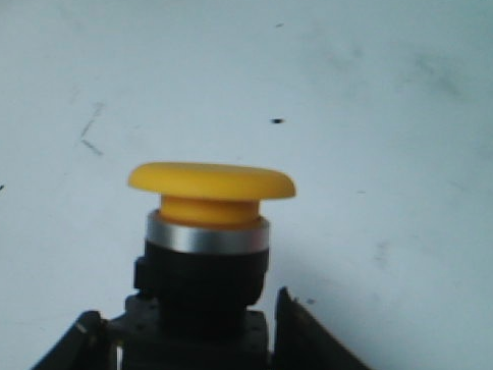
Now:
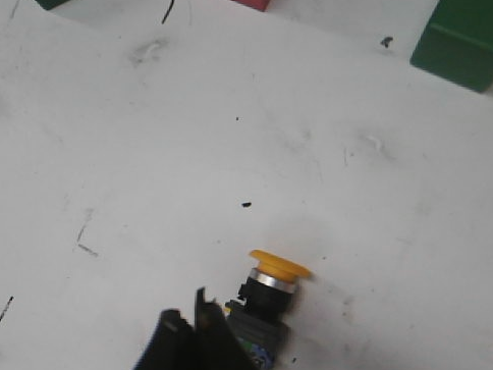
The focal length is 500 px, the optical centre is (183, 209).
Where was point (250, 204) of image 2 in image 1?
[280, 121]
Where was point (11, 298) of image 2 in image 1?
[1, 186]
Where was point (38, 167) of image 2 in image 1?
[52, 50]
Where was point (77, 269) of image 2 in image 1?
[77, 167]
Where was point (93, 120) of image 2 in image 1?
[121, 6]
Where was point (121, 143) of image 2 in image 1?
[148, 35]
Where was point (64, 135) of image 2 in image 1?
[87, 18]
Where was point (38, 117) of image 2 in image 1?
out of view
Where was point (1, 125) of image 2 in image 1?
[20, 0]
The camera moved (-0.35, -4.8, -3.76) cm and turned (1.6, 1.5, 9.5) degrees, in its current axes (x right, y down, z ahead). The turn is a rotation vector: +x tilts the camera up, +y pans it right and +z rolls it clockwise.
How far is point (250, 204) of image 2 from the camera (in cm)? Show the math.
Match in image 1: (280, 121)
Lens distortion: small
Corrected for the turn = (280, 121) rotated by (-1.6, -1.5, -9.5) degrees = (252, 122)
Disparity in y = 122 − 204 = -82 px
Pixels from centre = 122 − 209 = -87 px
Depth = (focal length × move down − pixels from centre × move ahead) ÷ disparity = (500 × (-4.8) − (-87) × (-3.76)) ÷ (-82) = (-2400 − 327.12) ÷ (-82) = -2727.12 ÷ (-82) = 33.3 cm
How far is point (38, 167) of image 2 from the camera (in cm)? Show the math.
Match in image 1: (52, 50)
Lens distortion: small
Corrected for the turn = (52, 50) rotated by (-1.6, -1.5, -9.5) degrees = (16, 89)
Disparity in y = 89 − 167 = -78 px
Pixels from centre = 89 − 209 = -120 px
Depth = (focal length × move down − pixels from centre × move ahead) ÷ disparity = (500 × (-4.8) − (-120) × (-3.76)) ÷ (-78) = (-2400 − 451.2) ÷ (-78) = -2851.2 ÷ (-78) = 36.6 cm
